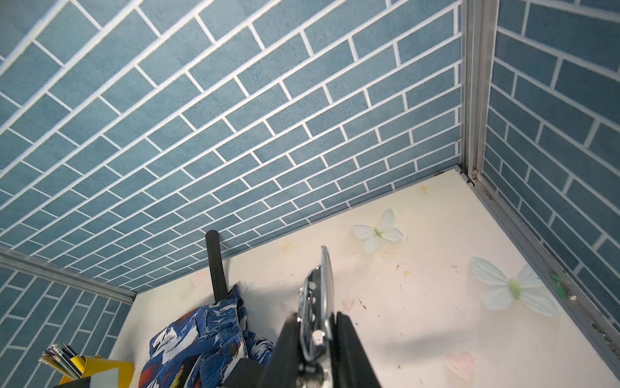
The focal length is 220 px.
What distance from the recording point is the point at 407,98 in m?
0.393

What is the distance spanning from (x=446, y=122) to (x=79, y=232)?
93.6cm

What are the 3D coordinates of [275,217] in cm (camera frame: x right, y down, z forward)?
(-10.0, 4.8, 60.7)

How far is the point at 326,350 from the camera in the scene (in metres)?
0.071

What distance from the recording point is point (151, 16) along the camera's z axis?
11.89 inches

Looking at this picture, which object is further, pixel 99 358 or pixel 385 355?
pixel 99 358

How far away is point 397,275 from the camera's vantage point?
0.431 meters

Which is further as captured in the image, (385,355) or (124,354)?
(124,354)

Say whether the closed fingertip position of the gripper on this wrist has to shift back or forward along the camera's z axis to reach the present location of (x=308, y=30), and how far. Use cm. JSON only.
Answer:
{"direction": "forward", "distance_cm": 22.5}

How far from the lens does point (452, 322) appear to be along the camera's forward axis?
13.90 inches

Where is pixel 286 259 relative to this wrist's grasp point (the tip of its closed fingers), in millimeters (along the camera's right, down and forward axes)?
(-68, 100, 492)

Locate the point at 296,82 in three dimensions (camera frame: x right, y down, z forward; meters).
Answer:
(-0.026, -0.185, 0.370)

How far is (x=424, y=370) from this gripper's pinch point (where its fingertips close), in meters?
0.355

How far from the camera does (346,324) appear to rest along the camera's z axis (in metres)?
0.079

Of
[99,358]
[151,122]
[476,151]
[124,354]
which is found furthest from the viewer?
[124,354]

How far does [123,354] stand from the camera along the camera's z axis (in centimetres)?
67.3

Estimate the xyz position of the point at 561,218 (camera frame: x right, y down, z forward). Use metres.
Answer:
(0.371, 0.026, 0.322)

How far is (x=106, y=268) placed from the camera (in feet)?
2.328

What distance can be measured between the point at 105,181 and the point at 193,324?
1.165ft

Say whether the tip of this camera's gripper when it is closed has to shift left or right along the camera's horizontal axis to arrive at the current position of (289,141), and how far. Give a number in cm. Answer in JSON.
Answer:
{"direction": "left", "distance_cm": 4.6}

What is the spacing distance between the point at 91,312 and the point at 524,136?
122.9 centimetres

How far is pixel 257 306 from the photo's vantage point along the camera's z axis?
0.543 m

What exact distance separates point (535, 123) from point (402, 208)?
0.852ft

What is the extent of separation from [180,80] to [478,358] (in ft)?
2.002

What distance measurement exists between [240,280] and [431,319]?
477mm

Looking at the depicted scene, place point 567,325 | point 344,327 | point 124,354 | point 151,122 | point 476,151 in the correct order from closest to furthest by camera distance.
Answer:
point 344,327 < point 567,325 < point 151,122 < point 476,151 < point 124,354

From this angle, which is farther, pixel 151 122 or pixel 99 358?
pixel 99 358
